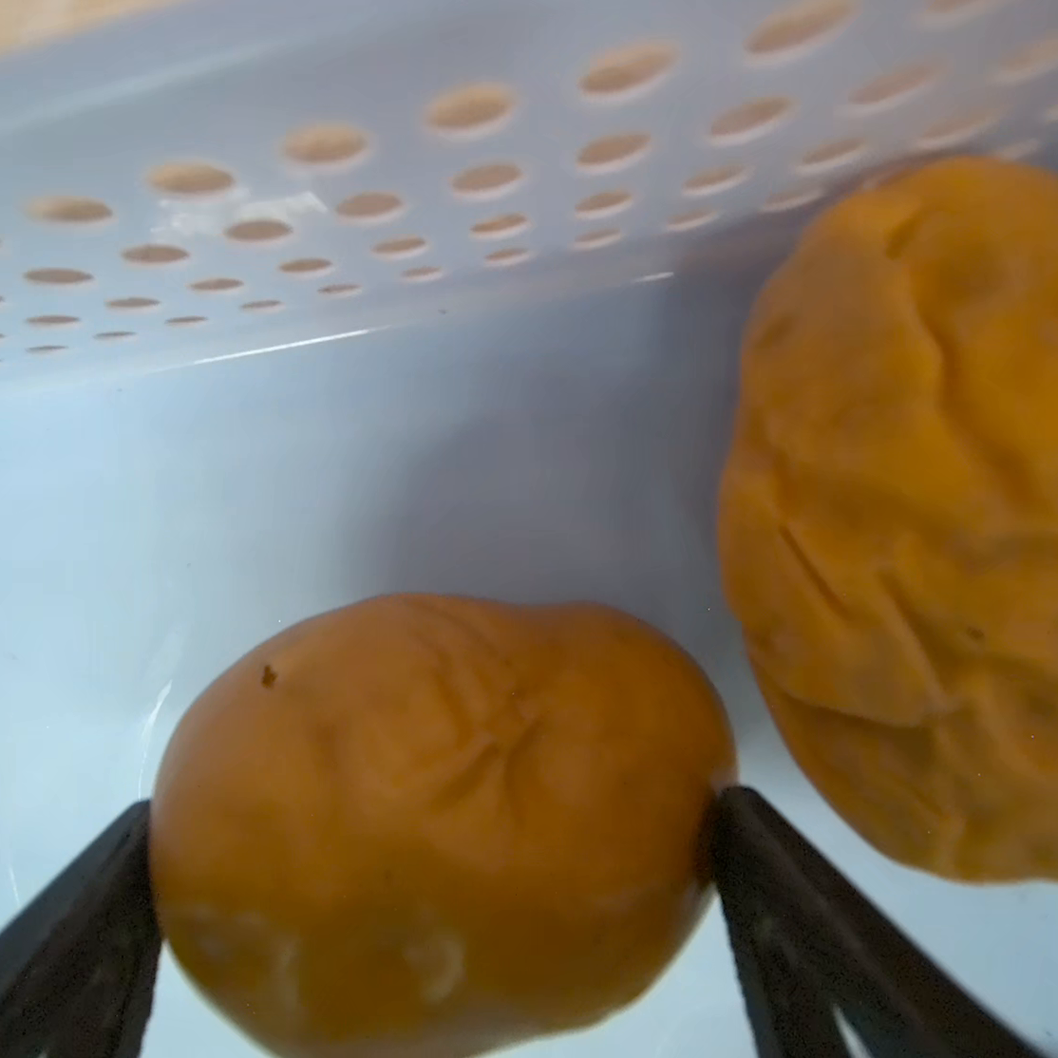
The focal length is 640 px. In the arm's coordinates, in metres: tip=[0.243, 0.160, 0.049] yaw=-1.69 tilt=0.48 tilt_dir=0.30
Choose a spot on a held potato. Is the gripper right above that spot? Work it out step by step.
Held potato: at (436, 771)
Going straight down, the gripper lands at: (449, 835)
Error right in the image ≈ 0.002 m
Error up in the image ≈ 0.017 m
Image right, in the arm's axes = (cos(yaw), sin(yaw)) = (cos(-1.69), sin(-1.69)) = (-0.119, -0.993)
Image up, in the arm's axes = (-sin(yaw), cos(yaw)) = (0.993, -0.119)
Move = error right × image right + error up × image up = 0.002 × (-0.119, -0.993) + 0.017 × (0.993, -0.119) = (0.017, -0.004) m
Goal = tip + move = (0.243, 0.160) + (0.017, -0.004) = (0.260, 0.156) m
Length of the move = √(0.017² + (-0.004)²) = 0.017 m
Lined up (within 0.02 m)? 0.017 < 0.02, so yes
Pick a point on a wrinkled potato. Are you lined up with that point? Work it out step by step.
Wrinkled potato: at (976, 534)
Going straight down, the gripper lands at: (449, 835)
Error right in the image ≈ 0.062 m
Error up in the image ≈ 0.045 m
Image right, in the arm's axes = (cos(yaw), sin(yaw)) = (cos(-1.69), sin(-1.69)) = (-0.119, -0.993)
Image up, in the arm's axes = (-sin(yaw), cos(yaw)) = (0.993, -0.119)
Move = error right × image right + error up × image up = 0.062 × (-0.119, -0.993) + 0.045 × (0.993, -0.119) = (0.037, -0.067) m
Goal = tip + move = (0.243, 0.160) + (0.037, -0.067) = (0.280, 0.093) m
Length of the move = √(0.037² + (-0.067)²) = 0.077 m
Lined up (within 0.02 m)? 0.077 ≥ 0.02, so no
